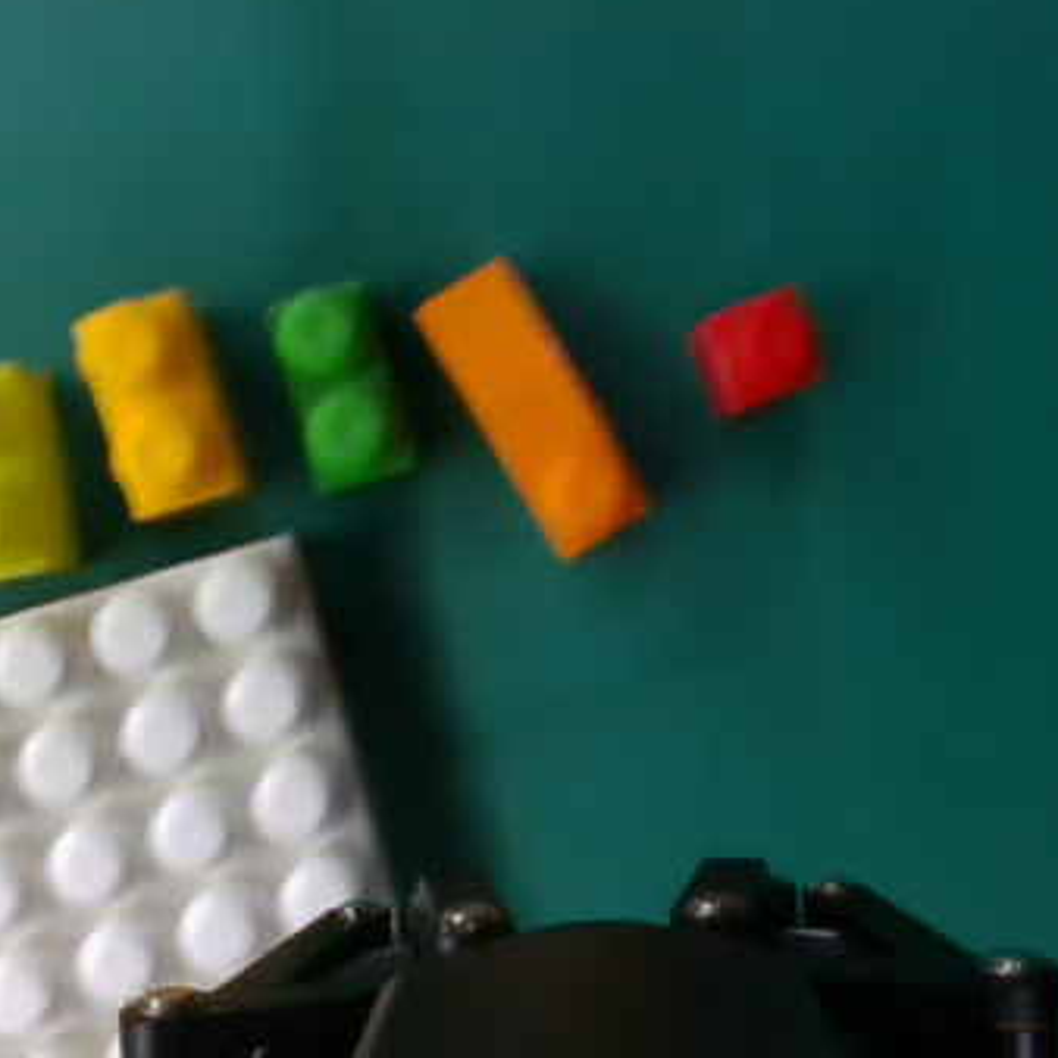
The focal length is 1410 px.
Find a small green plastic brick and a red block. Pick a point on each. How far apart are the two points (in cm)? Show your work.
Small green plastic brick: at (327, 349), depth ≈ 44.2 cm
Red block: at (752, 349), depth ≈ 44.7 cm
Difference across the image ≈ 13.4 cm
Depth difference = 44.7 - 44.2 = 0.5 cm
Distance = √(difference across the image² + depth difference²) = √(13.4² + 0.5²) = 13.4 cm
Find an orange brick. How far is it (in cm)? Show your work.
Location: (486, 333)
Edges: (457, 282), (609, 534)
Size in the image = √((609 - 457)² + (534 - 282)²) = 294 px
Actual size ≈ 9.8 cm
Distance from the camera = focal length × actual size / size in the image = 1410 × 9.8 / 294 = 47.0 cm
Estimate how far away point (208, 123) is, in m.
0.475
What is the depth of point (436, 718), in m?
0.483
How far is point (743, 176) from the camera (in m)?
0.490
